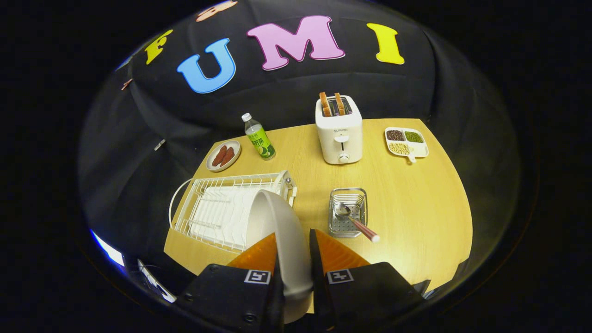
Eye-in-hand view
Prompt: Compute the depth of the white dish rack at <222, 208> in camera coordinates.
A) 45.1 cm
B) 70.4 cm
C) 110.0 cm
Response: A

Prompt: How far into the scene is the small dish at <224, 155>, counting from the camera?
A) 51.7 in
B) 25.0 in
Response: B

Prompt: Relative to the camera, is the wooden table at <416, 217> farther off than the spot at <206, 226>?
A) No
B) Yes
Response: A

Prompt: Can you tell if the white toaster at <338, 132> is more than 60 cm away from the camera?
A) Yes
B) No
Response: B

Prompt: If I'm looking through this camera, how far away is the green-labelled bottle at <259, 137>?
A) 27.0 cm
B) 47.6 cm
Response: B

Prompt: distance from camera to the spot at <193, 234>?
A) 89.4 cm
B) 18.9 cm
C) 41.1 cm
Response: C

